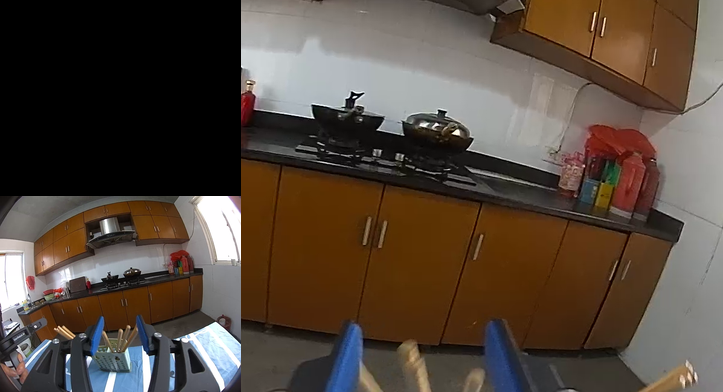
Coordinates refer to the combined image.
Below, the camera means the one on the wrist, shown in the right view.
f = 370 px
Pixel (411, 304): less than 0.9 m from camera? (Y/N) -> N
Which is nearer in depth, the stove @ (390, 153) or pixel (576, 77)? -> stove @ (390, 153)
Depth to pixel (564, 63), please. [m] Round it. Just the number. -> 1.86
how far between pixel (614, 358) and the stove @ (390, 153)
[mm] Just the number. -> 1684
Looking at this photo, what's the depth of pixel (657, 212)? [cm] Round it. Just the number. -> 200
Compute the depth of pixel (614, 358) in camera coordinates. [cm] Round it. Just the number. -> 195
